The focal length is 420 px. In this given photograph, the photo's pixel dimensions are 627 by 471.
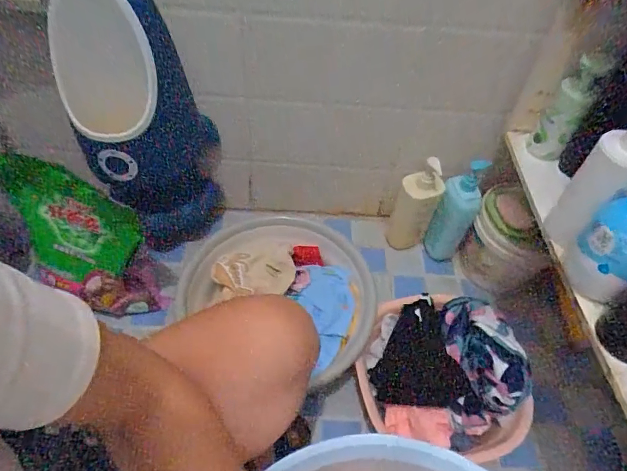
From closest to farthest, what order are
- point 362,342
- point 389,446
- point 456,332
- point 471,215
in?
point 389,446 → point 456,332 → point 362,342 → point 471,215

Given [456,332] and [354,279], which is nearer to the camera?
[456,332]

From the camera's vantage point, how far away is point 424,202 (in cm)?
94.8

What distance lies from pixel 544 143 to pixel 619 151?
22.3 cm

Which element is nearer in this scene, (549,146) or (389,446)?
(389,446)

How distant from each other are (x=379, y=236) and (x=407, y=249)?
0.077 m

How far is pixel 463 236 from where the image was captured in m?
0.934

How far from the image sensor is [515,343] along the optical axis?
65.8cm

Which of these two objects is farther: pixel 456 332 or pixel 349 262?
pixel 349 262

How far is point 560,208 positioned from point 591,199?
0.046m

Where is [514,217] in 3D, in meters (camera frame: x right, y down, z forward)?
(0.399, -0.036, 0.831)

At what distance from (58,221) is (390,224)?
695mm

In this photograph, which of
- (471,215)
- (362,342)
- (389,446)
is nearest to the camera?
(389,446)

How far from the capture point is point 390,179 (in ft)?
3.094

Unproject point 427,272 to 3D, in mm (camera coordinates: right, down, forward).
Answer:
(272, 88, 1006)

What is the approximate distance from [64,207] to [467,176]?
2.462 ft

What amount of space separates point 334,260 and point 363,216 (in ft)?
0.817

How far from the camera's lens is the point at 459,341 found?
0.681m

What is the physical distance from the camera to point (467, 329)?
68.6 cm

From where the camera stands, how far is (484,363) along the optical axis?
0.654 m

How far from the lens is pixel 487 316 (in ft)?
2.261

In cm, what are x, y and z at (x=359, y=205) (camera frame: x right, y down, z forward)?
(11.2, -7.3, 102.8)

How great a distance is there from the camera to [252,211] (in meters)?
0.993
